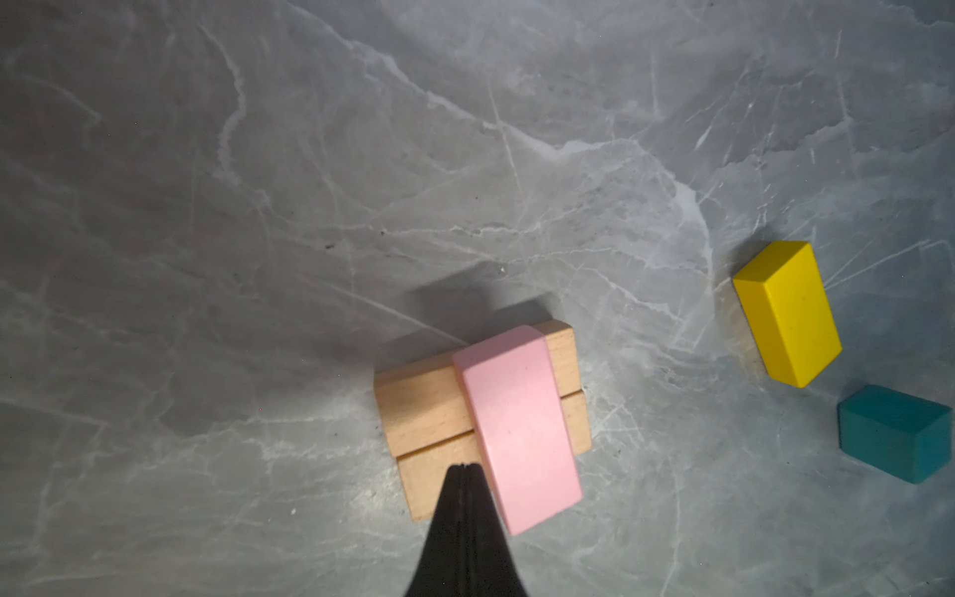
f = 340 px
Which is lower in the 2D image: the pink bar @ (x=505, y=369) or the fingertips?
the fingertips
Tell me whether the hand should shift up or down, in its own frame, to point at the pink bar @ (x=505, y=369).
up
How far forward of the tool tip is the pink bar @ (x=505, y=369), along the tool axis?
1 inch
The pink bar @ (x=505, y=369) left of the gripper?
no
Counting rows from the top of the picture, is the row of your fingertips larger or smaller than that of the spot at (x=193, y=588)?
smaller
